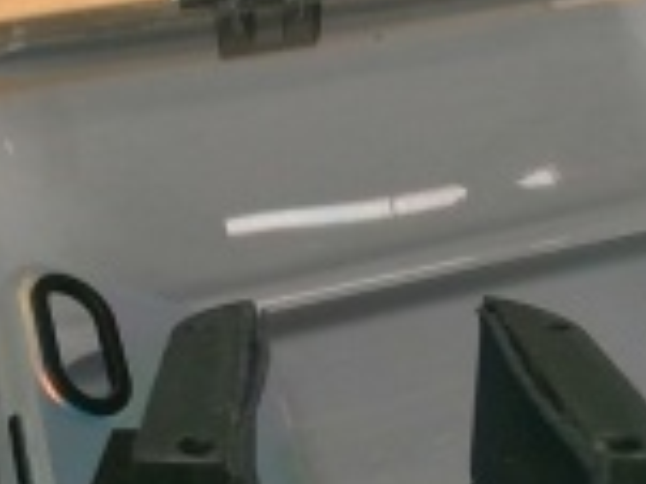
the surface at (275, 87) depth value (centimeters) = 18.3
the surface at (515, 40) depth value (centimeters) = 19.8
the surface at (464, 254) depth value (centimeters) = 26.2
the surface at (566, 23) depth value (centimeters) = 19.8
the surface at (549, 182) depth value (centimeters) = 25.4
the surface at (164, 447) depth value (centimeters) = 7.6
